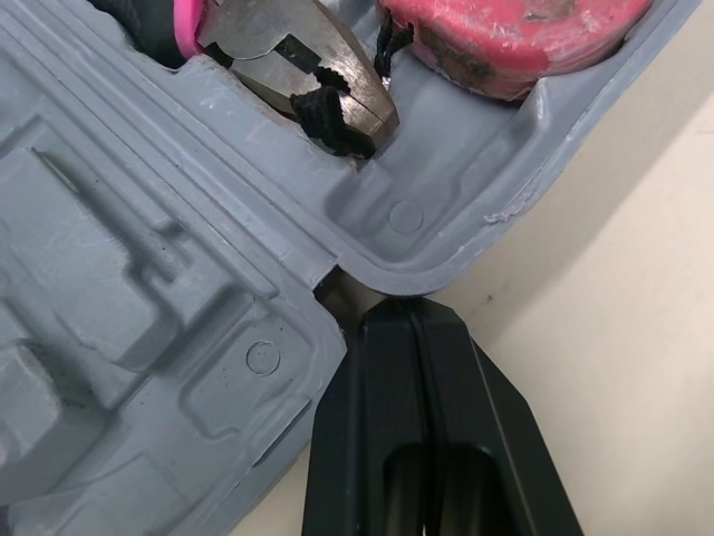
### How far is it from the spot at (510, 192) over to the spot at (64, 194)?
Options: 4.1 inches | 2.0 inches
4.1 inches

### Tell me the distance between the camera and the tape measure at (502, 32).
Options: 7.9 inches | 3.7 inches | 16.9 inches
3.7 inches

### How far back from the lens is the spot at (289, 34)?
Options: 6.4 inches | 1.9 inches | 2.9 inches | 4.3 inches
4.3 inches

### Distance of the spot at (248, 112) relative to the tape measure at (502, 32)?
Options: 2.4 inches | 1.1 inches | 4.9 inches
2.4 inches

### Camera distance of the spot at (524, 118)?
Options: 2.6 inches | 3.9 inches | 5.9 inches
3.9 inches

